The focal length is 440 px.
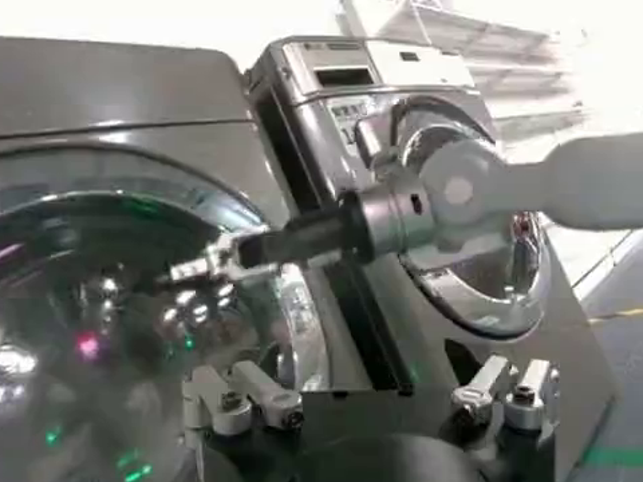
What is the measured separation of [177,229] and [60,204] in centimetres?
13.7

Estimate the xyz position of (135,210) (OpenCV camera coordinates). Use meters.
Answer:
(-0.237, -0.039, 0.578)

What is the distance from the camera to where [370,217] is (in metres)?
0.360

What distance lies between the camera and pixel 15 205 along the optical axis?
1.651ft

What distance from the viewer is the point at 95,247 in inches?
22.01

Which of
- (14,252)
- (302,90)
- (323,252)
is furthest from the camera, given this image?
(302,90)

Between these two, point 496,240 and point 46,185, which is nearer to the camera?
point 496,240

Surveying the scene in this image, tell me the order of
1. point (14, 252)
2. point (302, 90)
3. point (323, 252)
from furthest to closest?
1. point (302, 90)
2. point (14, 252)
3. point (323, 252)

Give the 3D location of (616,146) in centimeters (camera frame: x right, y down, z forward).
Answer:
(22.0, -7.0, 31.7)

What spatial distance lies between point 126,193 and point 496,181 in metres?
0.447

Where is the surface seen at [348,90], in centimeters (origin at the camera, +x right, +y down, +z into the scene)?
(6.2, -33.0, 96.7)

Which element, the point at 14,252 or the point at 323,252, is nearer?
the point at 323,252

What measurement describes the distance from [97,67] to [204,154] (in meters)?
0.184

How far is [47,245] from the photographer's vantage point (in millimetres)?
530

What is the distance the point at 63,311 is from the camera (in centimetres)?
52.4

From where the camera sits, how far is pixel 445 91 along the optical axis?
1260mm

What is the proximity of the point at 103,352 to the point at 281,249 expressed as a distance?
1.028 ft

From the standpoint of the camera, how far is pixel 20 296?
508 millimetres

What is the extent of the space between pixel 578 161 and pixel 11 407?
0.583 m

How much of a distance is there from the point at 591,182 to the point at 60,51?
2.167ft

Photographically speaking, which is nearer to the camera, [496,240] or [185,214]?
[496,240]

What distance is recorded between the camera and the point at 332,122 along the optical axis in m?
0.898

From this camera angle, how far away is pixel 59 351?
1.672ft
